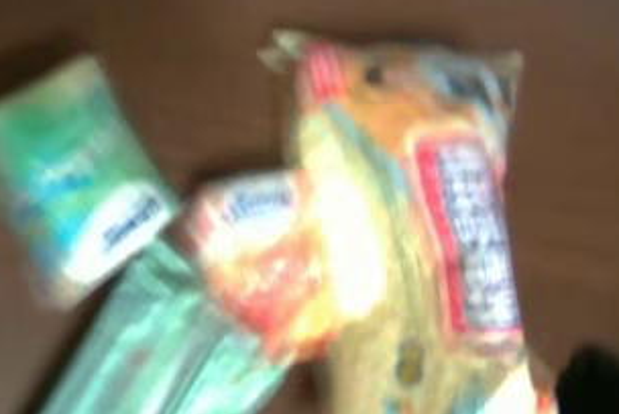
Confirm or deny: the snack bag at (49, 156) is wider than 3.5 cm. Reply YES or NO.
YES
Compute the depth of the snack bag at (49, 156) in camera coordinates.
Its depth is about 0.231 m.
